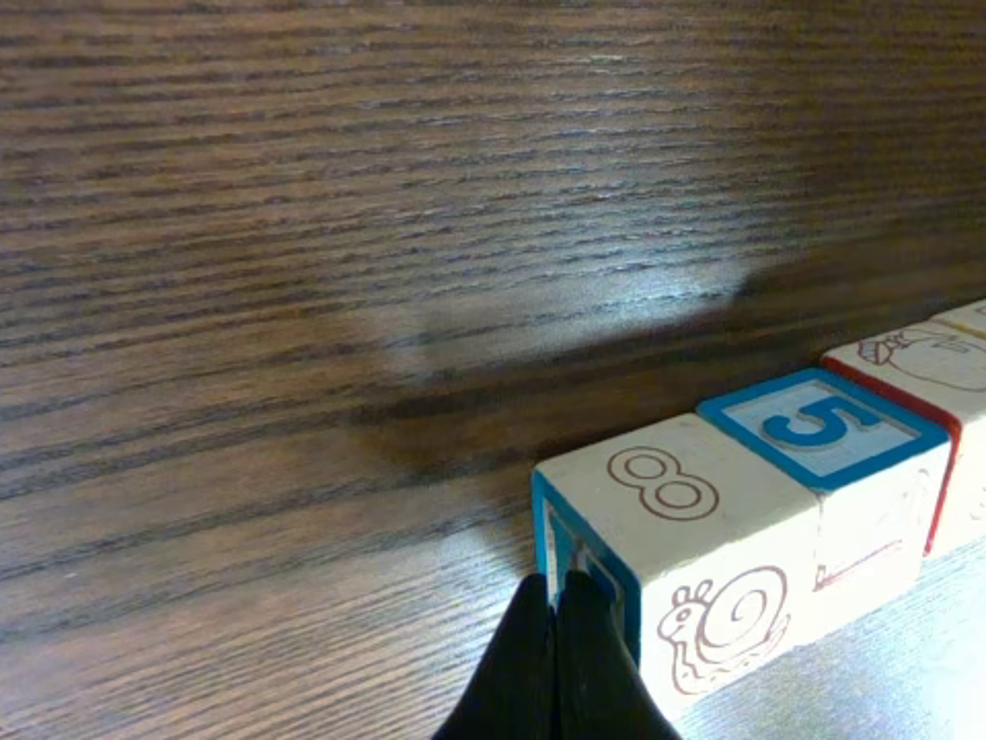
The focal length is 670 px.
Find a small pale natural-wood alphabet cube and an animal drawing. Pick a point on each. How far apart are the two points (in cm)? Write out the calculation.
Small pale natural-wood alphabet cube: at (672, 514), depth ~ 9.1 cm
Animal drawing: at (722, 627), depth ~ 9.1 cm
Offset in the image plane ~ 1.7 cm
Depth offset = 9.1 - 9.1 = 0.0 cm
Total distance = sqrt(offset in the image plane**2 + depth offset**2) = sqrt(1.7**2 + 0.0**2) = 1.7 cm
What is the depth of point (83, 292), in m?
0.07
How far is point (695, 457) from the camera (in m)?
0.10
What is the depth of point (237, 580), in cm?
9.0
